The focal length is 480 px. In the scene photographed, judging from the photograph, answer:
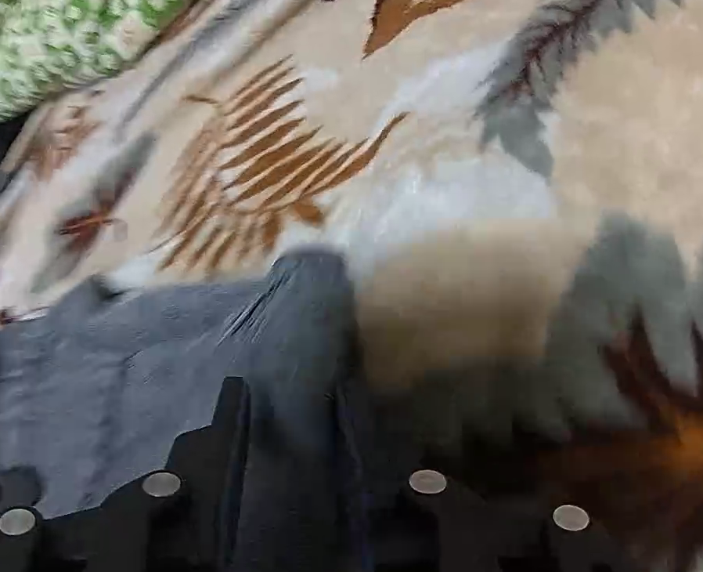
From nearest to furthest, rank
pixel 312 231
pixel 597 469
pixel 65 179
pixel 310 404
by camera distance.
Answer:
pixel 597 469 < pixel 310 404 < pixel 312 231 < pixel 65 179

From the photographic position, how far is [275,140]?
0.784 ft

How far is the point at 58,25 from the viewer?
415 millimetres

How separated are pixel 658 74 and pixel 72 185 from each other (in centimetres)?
45.3

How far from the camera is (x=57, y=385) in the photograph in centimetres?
20.6

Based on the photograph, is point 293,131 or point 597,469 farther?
point 293,131

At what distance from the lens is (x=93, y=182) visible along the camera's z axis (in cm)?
36.3

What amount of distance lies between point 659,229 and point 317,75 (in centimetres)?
19.2

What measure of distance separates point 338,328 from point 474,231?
0.158ft

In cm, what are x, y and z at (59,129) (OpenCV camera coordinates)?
(-34.4, -18.7, 47.6)

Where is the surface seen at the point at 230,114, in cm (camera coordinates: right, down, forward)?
(-7.2, -10.5, 27.6)

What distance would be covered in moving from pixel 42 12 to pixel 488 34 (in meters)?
0.538

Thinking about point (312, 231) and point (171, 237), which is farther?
point (171, 237)

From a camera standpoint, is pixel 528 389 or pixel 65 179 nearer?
pixel 528 389

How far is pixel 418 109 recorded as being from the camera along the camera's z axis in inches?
7.30

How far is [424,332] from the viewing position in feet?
0.438

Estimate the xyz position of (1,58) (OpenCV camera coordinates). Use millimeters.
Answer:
(-468, -314, 476)

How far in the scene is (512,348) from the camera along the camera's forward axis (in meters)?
0.126

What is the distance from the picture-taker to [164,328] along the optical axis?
0.187 meters

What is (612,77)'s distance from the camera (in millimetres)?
146

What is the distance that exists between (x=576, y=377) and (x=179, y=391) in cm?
13.1

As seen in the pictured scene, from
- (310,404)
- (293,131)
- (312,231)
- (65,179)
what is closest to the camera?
(310,404)

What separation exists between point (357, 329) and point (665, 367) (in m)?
0.089
